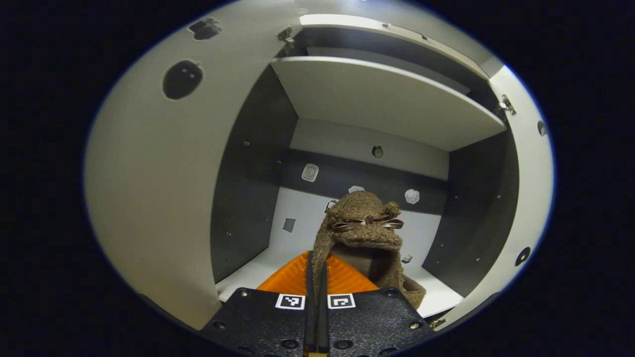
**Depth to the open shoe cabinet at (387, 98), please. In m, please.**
0.239m, roughly.

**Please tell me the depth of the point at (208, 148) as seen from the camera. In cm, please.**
Somewhere near 12.3cm.

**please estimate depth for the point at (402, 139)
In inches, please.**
I'd estimate 14.2in.

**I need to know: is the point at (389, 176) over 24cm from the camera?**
yep

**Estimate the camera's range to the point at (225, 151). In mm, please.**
I'd say 160mm.

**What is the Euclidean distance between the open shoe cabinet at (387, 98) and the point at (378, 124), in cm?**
11.3cm or so.

